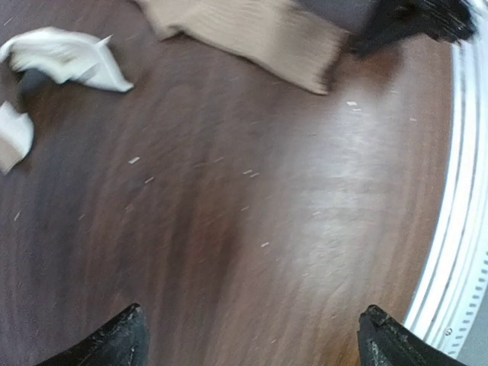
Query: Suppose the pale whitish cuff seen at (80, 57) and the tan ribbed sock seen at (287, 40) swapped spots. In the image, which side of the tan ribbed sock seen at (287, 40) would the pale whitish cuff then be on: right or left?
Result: Right
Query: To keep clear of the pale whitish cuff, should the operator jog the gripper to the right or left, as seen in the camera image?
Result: Right
